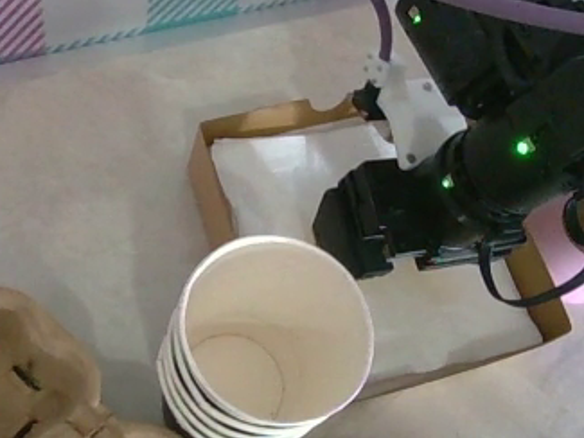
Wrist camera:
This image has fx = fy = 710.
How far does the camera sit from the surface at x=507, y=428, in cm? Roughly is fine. 51 cm.
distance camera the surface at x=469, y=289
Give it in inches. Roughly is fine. 20 in.
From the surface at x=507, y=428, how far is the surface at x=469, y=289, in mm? 103 mm.
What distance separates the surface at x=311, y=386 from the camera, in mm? 356 mm.
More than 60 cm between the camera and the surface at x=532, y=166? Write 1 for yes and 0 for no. 0
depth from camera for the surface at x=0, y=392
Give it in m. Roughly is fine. 0.40 m.
